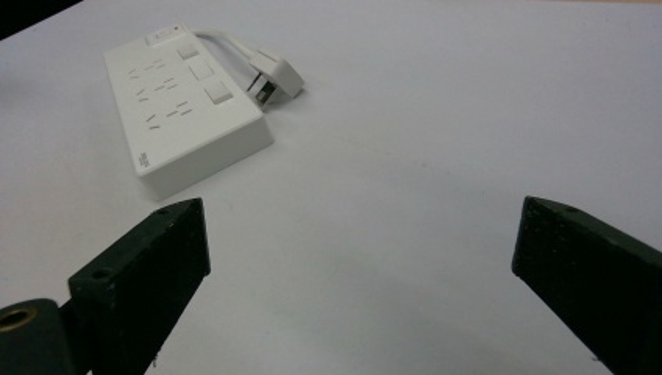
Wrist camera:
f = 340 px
<question>The spot at pixel <124, 124> is further than the spot at pixel <369, 228> by how much? Report lengths in centimetres. Format: JSON</question>
<answer>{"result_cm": 6.1}</answer>
<question>Relative to the spot at pixel <245, 219>, how far back does the spot at pixel <30, 166> sit? Report lengths in centimetres. Format: JSON</question>
<answer>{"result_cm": 6.9}</answer>
<question>For the log: distance between the spot at pixel <133, 213> and the spot at pixel <30, 166>? Report lengths in centimetres. Format: JSON</question>
<answer>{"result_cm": 12.8}</answer>
<question>Measure the spot at pixel <369, 228> to the spot at pixel <194, 305>, straight line. Report lengths in centimetres. Format: JSON</question>
<answer>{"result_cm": 9.5}</answer>
<question>Which is nearer in depth, the spot at pixel <28, 167> or the spot at pixel <194, 305>? Format: JSON</question>
<answer>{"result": "spot at pixel <194, 305>"}</answer>
<question>What's the depth to the spot at pixel <133, 213>? Report lengths in centimetres. Format: JSON</question>
<answer>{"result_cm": 21.4}</answer>
